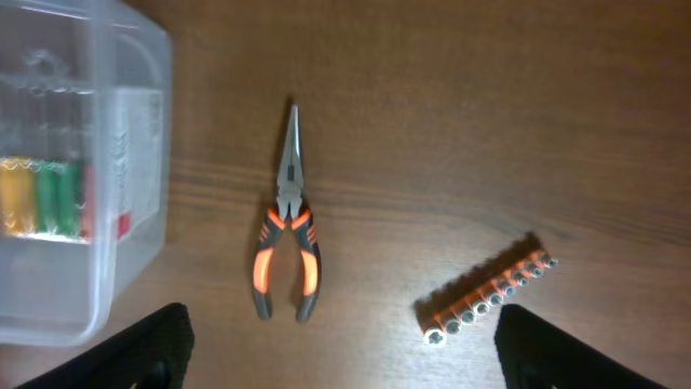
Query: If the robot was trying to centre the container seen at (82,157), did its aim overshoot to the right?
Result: yes
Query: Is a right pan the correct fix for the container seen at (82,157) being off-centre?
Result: no
